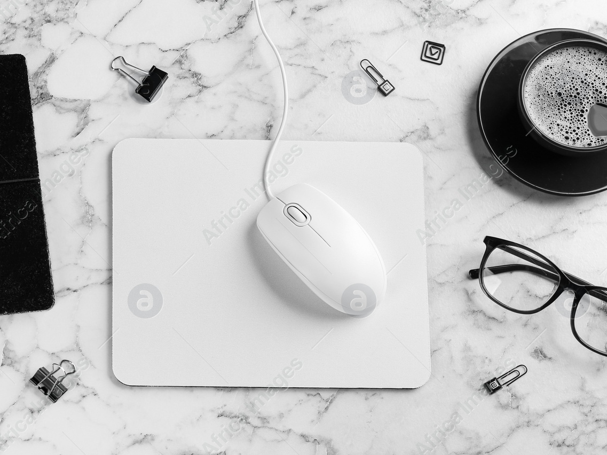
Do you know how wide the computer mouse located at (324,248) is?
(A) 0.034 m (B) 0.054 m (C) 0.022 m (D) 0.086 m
B
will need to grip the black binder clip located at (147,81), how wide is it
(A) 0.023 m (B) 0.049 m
A
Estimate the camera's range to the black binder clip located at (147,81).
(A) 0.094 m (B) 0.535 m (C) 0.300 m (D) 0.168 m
B
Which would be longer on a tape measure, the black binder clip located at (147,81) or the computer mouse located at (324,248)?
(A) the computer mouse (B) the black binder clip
A
